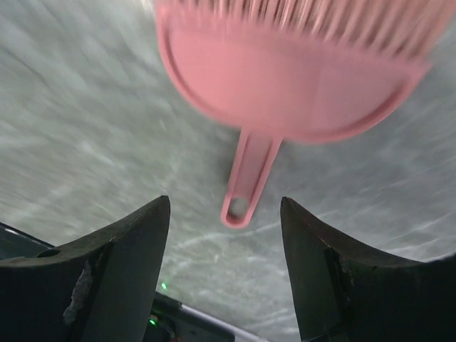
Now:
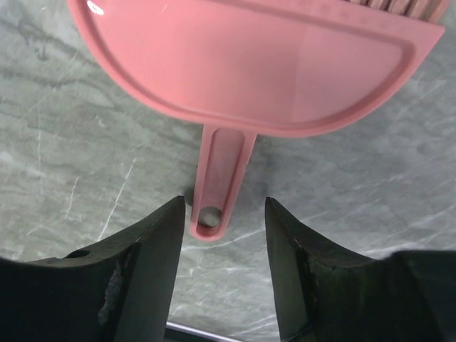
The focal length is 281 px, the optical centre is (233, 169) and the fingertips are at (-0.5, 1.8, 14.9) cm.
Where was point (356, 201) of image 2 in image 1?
[363, 202]
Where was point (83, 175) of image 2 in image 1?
[139, 164]
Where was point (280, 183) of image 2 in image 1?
[299, 182]
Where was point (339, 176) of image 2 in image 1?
[348, 179]
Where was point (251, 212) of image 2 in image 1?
[272, 206]
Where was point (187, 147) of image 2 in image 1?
[226, 146]
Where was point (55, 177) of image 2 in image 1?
[118, 164]
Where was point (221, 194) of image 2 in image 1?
[250, 187]
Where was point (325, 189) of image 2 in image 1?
[336, 190]
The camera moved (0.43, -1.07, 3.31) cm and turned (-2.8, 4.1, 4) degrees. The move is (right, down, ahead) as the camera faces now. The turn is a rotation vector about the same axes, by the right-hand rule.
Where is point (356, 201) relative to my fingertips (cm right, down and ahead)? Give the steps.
In image 1: (363, 202)
Lens distortion: small
Corrected for the turn = (363, 202) rotated by (2.8, -4.1, -4) degrees = (340, 179)
Shift in y = 179 - 201 = -22 px
Pixels from centre = 179 - 169 = 10 px
Depth = (focal length * move down - pixels from centre * move ahead) / shift = (281 * (-1.07) - 10 * 3.31) / (-22) = (-300.67 - 33.1) / (-22) = -333.77 / (-22) = 15.2 cm
Right of the camera = (x - centre x) * depth / focal length = (356 - 233) * 15.2 / 281 = 6.7 cm
Down from the camera = (y - centre y) * depth / focal length = (201 - 169) * 15.2 / 281 = 1.7 cm
Offset = (right, down, depth) - fingertips = (6.7, 1.7, 15.2) - (-0.5, 1.8, 14.9) = (7.2, -0.1, 0.3) cm
Between the fingers? no
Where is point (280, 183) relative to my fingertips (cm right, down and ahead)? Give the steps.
In image 1: (299, 182)
Lens distortion: small
Corrected for the turn = (299, 182) rotated by (2.8, -4.1, -4) degrees = (278, 164)
Shift in y = 164 - 183 = -19 px
Pixels from centre = 164 - 169 = -5 px
Depth = (focal length * move down - pixels from centre * move ahead) / shift = (281 * (-1.07) - (-5) * 3.31) / (-19) = (-300.67 - (-16.55)) / (-19) = -284.12 / (-19) = 15.0 cm
Right of the camera = (x - centre x) * depth / focal length = (280 - 233) * 15.0 / 281 = 2.5 cm
Down from the camera = (y - centre y) * depth / focal length = (183 - 169) * 15.0 / 281 = 0.7 cm
Offset = (right, down, depth) - fingertips = (2.5, 0.7, 15.0) - (-0.5, 1.8, 14.9) = (3.0, -1.1, 0.1) cm
Between the fingers? maybe
